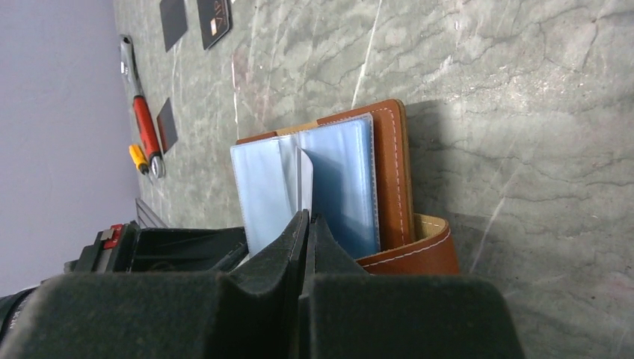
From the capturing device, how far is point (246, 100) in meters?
0.233

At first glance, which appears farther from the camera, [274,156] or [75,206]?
[75,206]

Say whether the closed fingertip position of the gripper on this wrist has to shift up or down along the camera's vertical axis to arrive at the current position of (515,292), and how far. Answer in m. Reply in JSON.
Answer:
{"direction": "down", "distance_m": 0.019}

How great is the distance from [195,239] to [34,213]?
56.8 cm

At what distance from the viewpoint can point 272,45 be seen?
196 mm

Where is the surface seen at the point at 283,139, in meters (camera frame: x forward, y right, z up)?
(0.174, -0.021, 0.021)

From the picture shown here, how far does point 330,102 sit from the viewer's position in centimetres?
16.2

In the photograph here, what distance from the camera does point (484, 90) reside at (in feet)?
0.339

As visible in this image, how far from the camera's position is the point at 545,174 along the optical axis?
0.307 ft

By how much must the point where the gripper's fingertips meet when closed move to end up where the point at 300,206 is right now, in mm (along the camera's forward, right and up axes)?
(12, -5, 5)

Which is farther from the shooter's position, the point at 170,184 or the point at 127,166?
the point at 127,166

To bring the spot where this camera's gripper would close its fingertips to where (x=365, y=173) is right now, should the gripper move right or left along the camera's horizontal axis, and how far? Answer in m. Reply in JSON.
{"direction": "right", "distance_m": 0.022}

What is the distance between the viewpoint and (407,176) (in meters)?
0.118

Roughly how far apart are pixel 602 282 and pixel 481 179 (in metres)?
0.042

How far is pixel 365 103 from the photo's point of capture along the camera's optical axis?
0.473 feet

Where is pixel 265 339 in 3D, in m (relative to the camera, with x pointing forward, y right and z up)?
(0.054, -0.010, -0.027)

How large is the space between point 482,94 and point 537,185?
33mm

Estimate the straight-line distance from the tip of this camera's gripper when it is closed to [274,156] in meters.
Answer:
0.051

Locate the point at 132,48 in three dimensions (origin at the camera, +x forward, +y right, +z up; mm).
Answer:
(510, -302, 206)

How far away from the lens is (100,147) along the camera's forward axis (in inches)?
25.13

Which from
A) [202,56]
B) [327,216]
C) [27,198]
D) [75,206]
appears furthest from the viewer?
[75,206]

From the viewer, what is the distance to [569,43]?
0.278ft

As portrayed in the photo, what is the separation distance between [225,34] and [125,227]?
156 millimetres

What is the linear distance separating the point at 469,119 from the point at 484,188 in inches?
0.94

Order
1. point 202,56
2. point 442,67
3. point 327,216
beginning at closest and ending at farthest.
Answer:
point 442,67
point 327,216
point 202,56

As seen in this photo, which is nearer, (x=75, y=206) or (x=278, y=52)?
(x=278, y=52)

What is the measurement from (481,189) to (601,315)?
1.80 inches
